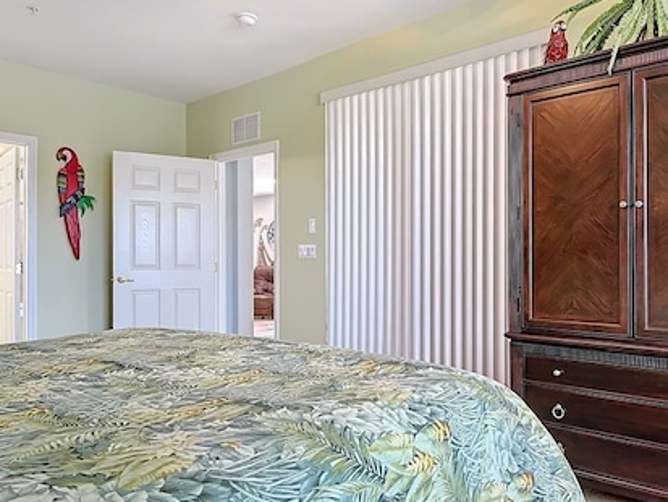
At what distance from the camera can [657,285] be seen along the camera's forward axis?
2076 millimetres

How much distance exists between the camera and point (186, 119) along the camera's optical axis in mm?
5692

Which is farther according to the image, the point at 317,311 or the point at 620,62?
the point at 317,311

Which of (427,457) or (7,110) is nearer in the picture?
(427,457)

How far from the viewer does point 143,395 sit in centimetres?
123

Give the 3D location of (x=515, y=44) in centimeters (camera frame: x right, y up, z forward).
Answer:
(103, 116, 312)

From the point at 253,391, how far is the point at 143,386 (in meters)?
0.27

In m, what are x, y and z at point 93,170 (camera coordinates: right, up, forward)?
(-2.06, 0.69, 5.00)

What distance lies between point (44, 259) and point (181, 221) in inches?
44.5

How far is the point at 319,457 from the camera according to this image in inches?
36.3

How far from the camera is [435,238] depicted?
3540mm

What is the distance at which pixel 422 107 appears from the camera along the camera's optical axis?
11.9 ft

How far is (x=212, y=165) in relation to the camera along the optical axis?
17.4 ft

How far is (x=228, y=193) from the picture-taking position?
5.53 m

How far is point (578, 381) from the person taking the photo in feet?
7.47

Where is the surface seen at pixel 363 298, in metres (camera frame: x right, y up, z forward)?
(0.22, -0.34, 4.02)

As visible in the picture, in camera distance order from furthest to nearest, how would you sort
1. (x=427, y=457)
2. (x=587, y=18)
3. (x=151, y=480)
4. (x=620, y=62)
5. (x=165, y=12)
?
(x=165, y=12)
(x=587, y=18)
(x=620, y=62)
(x=427, y=457)
(x=151, y=480)

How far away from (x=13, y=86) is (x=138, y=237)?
1463mm

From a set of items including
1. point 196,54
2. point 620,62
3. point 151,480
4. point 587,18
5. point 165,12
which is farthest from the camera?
point 196,54

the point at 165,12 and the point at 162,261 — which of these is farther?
the point at 162,261

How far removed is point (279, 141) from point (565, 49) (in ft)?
8.91

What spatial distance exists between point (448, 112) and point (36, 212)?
3.38 m

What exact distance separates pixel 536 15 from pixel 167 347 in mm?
2595
